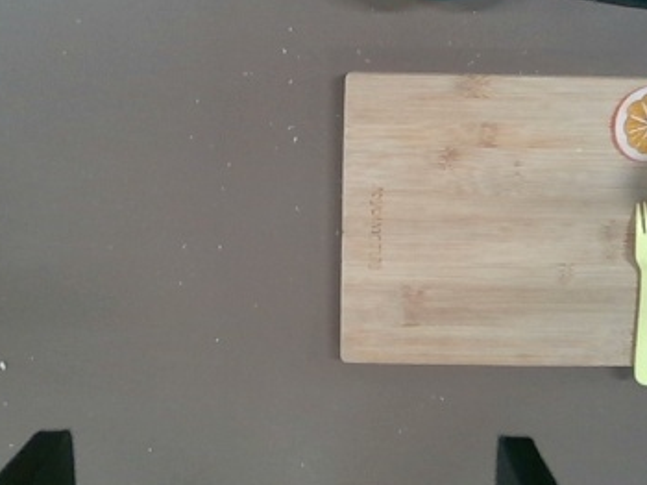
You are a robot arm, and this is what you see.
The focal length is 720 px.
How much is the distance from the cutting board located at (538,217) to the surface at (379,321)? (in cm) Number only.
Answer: 15.2
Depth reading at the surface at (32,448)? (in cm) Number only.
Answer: 14.4
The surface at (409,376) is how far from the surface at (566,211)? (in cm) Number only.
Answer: 19.2
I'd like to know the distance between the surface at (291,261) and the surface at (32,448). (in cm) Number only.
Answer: 44.9
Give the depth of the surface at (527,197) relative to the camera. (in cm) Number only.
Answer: 55.2
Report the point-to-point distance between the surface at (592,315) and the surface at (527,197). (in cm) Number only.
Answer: 11.6
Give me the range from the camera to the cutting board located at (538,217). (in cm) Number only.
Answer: 55.7
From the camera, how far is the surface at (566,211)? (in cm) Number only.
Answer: 55.5
